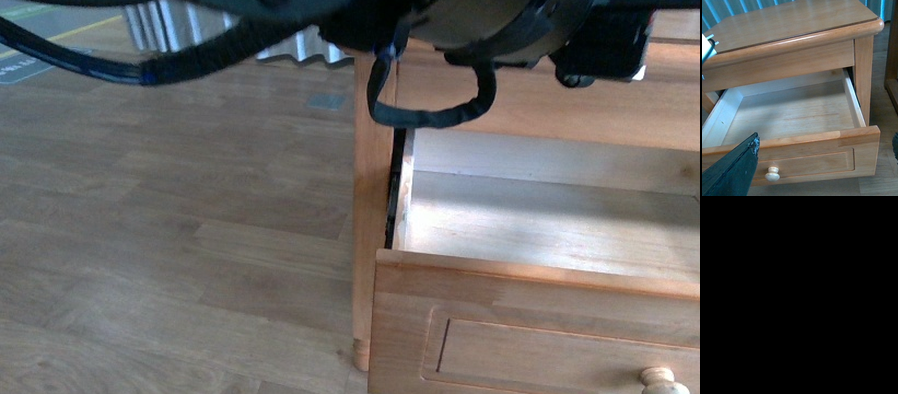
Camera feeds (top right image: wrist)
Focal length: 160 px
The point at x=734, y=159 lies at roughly 7.6 cm from the camera.
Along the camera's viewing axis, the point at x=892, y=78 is 79.0 cm out.
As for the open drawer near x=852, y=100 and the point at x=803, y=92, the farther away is the point at x=803, y=92.
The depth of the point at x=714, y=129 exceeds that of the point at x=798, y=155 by 14.2 cm.
